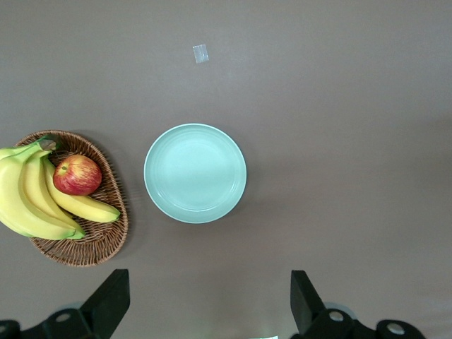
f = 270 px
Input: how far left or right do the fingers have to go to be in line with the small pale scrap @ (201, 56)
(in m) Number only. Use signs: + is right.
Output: -0.040
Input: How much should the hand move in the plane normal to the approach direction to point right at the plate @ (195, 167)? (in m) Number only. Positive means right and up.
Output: (-0.056, 0.038)
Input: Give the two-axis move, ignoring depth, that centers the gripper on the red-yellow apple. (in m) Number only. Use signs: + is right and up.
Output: (-0.252, 0.027)
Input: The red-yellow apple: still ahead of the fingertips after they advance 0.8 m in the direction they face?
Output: No.
